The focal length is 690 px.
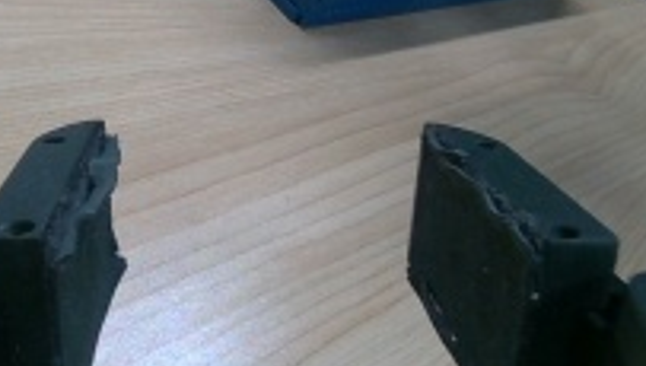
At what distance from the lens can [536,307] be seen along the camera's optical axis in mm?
83

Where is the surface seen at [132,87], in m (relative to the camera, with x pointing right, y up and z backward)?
(-0.068, 0.034, -0.240)

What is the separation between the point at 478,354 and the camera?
0.096 metres

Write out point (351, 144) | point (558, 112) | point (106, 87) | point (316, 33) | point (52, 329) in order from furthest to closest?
point (558, 112) → point (316, 33) → point (351, 144) → point (106, 87) → point (52, 329)

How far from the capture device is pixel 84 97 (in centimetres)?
22.7

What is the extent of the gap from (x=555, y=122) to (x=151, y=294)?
0.237 meters

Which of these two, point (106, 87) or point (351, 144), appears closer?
point (106, 87)

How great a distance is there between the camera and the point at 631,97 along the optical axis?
408 mm

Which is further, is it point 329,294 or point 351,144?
point 351,144

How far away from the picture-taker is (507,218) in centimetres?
8.8

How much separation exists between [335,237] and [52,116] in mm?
101

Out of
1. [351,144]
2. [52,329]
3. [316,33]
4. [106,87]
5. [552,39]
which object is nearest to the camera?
[52,329]

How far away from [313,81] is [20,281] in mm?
226

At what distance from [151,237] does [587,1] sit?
0.385m

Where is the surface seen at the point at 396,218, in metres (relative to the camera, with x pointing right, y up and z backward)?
(0.025, -0.012, -0.254)

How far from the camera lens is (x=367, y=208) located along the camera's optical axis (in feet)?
0.821

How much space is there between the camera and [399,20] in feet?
1.179

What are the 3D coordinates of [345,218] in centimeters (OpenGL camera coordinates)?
(0.7, -1.2, -24.2)

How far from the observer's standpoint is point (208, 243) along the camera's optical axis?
0.683ft

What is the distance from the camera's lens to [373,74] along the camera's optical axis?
313 millimetres
